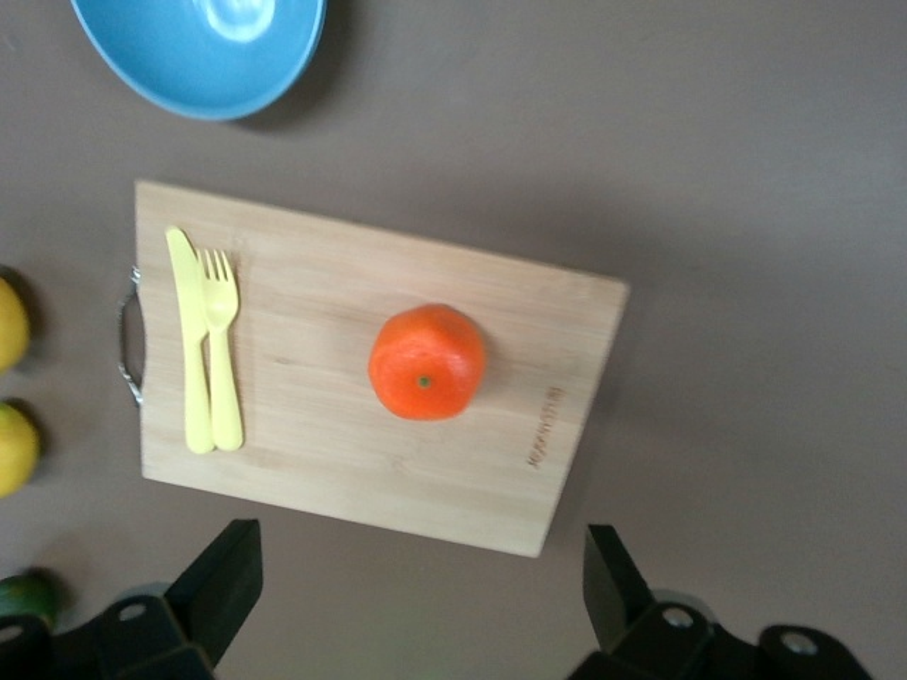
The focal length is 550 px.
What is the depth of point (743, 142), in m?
0.340
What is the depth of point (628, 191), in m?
0.354
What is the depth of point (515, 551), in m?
0.451
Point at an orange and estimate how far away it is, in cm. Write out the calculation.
Location: (427, 364)
Edge pixels: (370, 361), (485, 361)
Size in the image = 485 − 370 = 115 px
Physical size ≈ 7.3 cm
Distance from the camera = focal length × physical size ÷ size in the image = 550 × 7.3 ÷ 115 = 34.9 cm
